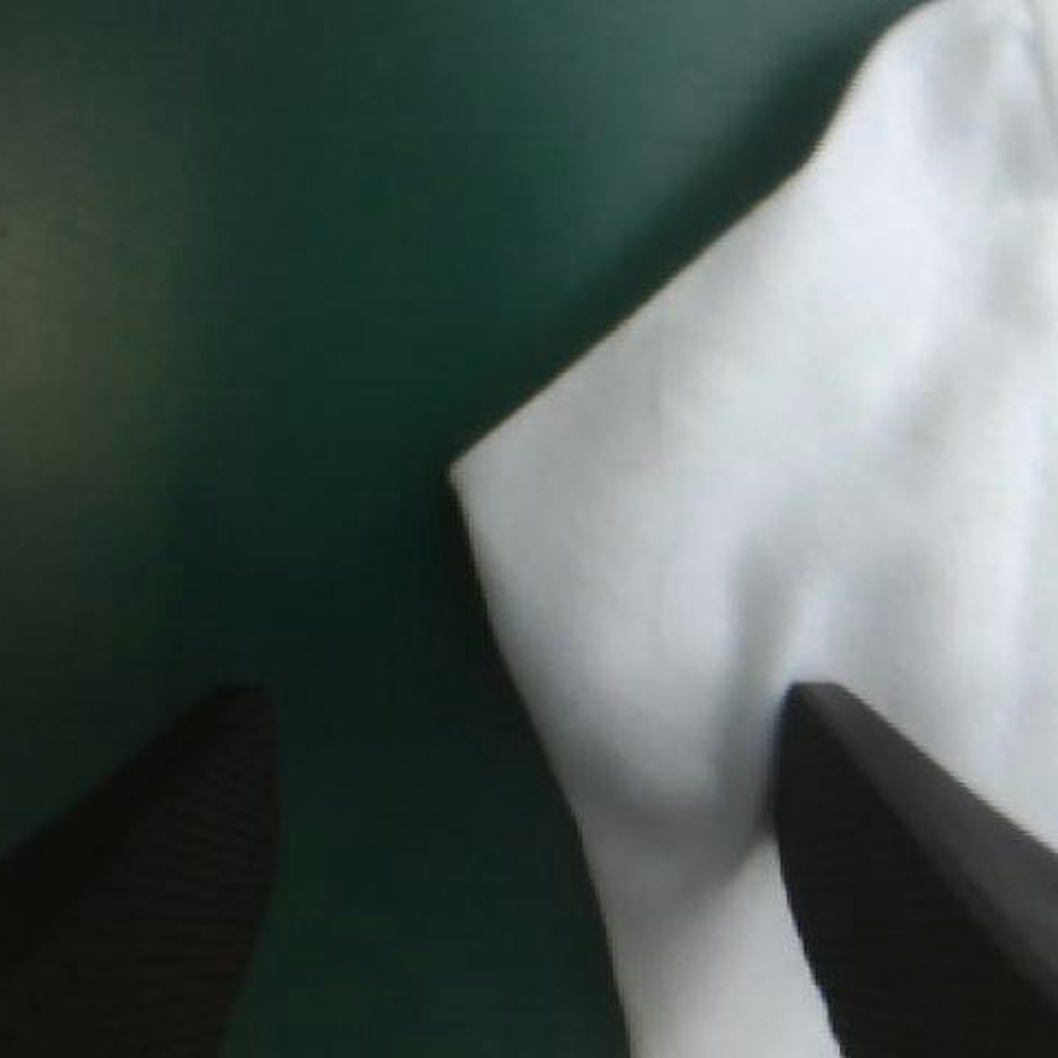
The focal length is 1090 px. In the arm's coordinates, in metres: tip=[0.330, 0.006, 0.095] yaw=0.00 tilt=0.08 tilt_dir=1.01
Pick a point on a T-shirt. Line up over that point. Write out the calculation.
T-shirt: pixel (900, 457)
Where the gripper would land: (535, 712)
Offset right in the image ≈ 0.045 m
Offset up in the image ≈ 0.028 m
Image right, in the arm's axes = (cos(yaw), sin(yaw)) = (cos(0.00), sin(0.00)) = (1.000, 0.000)
Image up, in the arm's axes = (-sin(yaw), cos(yaw)) = (0.000, 1.000)
Move = offset right × image right + offset up × image up = 0.045 × (1.000, 0.000) + 0.028 × (0.000, 1.000) = (0.045, 0.028) m
Goal = tip + move = (0.330, 0.006) + (0.045, 0.028) = (0.375, 0.034) m
Distance to move = √(0.045² + 0.028²) = 0.053 m
Already lined up (within 0.02 m)? 0.053 ≥ 0.02, so no
